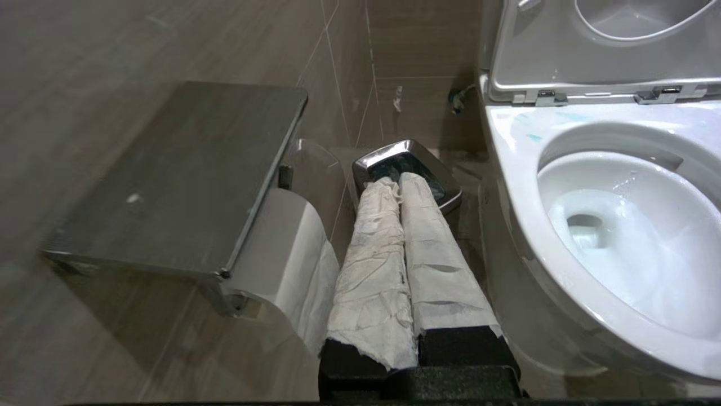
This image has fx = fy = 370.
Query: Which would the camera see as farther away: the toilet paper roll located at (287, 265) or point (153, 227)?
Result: the toilet paper roll located at (287, 265)
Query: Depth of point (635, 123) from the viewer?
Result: about 61.1cm
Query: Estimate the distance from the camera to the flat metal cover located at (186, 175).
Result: about 23.6cm
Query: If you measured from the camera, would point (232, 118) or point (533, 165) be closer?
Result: point (232, 118)
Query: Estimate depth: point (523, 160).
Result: about 59.8cm
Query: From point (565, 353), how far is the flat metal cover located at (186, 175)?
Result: about 78.4cm
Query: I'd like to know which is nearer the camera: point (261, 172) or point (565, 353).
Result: point (261, 172)
